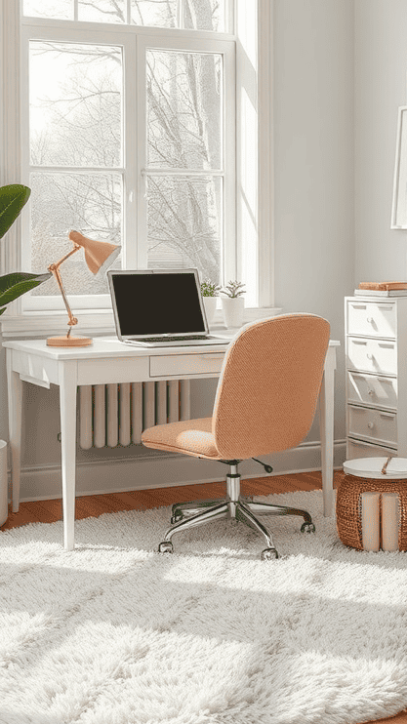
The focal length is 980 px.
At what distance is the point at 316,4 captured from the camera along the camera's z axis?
15.6 ft

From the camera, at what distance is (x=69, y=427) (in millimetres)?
3505

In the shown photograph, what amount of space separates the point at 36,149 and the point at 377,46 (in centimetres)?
172

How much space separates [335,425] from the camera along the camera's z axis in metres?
4.94

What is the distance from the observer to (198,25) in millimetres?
4629

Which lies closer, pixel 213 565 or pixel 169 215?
pixel 213 565

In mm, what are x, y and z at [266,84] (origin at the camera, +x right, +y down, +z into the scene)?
(302, -1318, 4622)

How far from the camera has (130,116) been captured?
14.6ft

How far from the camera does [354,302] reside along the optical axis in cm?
442

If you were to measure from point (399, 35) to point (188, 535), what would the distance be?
2.50 metres

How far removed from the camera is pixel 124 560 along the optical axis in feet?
11.1

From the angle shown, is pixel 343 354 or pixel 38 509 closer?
pixel 38 509

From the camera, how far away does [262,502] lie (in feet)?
13.2

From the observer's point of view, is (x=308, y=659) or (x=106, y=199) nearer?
(x=308, y=659)

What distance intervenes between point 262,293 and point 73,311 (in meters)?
0.92

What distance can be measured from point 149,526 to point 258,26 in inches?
93.8

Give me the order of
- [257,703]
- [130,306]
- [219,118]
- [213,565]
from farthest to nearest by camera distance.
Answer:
[219,118] → [130,306] → [213,565] → [257,703]

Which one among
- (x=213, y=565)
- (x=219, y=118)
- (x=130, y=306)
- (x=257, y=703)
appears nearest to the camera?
(x=257, y=703)

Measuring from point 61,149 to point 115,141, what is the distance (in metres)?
0.26

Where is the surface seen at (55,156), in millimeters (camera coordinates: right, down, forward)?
(-665, -920, 4366)

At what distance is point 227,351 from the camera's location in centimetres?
325

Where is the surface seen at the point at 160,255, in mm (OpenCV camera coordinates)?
(-202, -503, 4609)

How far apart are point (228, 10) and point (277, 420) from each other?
2.30 m
